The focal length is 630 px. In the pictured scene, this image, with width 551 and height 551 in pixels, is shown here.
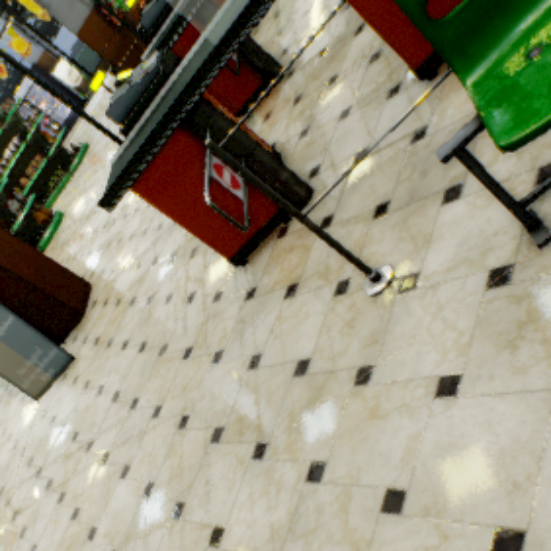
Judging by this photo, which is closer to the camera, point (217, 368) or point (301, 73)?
point (217, 368)

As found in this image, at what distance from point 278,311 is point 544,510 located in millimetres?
1954

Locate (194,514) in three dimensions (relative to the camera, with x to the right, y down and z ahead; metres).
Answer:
(-0.40, 1.19, 2.93)

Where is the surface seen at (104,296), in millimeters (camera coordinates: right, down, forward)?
(-1875, 244, 6690)

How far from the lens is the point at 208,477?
9.94 ft

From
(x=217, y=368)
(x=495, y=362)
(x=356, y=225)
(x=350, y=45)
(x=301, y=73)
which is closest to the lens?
(x=495, y=362)

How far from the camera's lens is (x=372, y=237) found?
3186 mm

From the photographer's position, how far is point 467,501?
189 centimetres

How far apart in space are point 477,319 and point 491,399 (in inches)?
13.9

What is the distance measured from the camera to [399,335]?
259cm

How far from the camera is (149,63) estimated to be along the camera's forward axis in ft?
14.1

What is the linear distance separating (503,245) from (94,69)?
24.7m

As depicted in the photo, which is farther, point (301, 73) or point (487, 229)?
point (301, 73)

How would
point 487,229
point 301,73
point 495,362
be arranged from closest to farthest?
point 495,362, point 487,229, point 301,73

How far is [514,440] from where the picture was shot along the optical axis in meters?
1.91

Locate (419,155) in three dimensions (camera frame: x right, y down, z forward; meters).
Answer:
(0.67, -0.55, 3.30)

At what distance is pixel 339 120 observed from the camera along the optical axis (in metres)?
4.33

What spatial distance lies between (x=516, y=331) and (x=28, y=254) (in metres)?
5.97

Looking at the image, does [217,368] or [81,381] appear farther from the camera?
[81,381]

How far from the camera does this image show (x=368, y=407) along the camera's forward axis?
2.47 meters

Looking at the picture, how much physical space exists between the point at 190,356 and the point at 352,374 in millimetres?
1635

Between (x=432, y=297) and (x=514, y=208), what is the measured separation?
45 centimetres

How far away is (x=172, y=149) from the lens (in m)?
3.69
